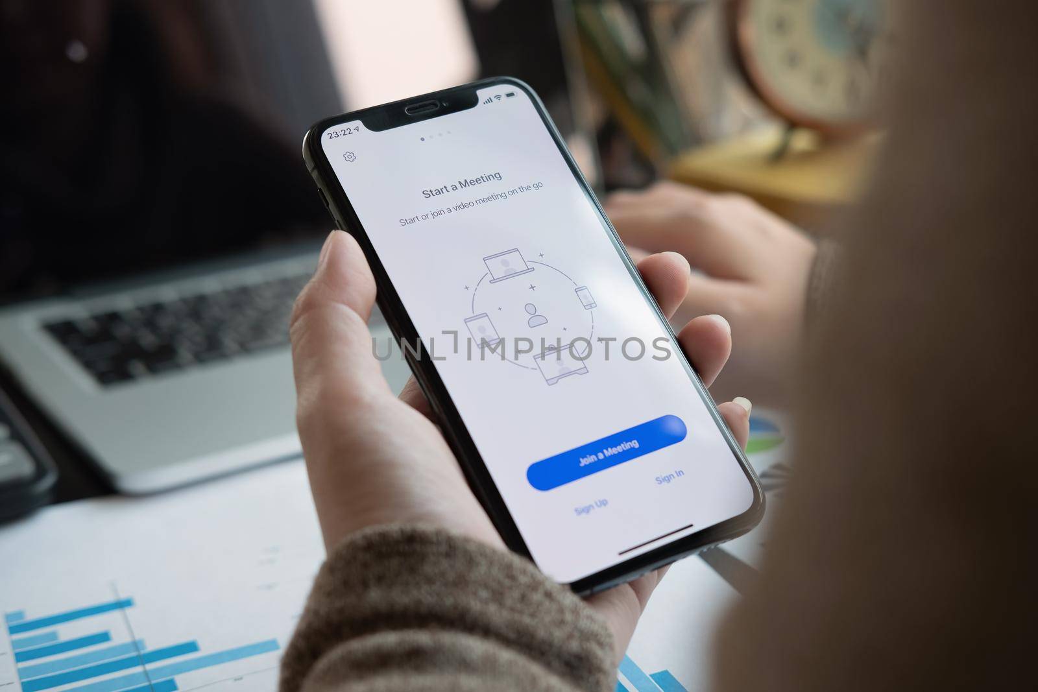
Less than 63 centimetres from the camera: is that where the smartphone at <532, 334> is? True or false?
true
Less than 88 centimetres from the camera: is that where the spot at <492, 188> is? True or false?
true
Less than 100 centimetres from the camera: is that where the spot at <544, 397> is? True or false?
true
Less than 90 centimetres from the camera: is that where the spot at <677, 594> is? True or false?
true
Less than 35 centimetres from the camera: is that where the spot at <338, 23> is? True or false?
false
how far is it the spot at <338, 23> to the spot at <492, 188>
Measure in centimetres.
distance from the spot at <338, 23> to the spot at <492, 188> is roughly 21.3 centimetres
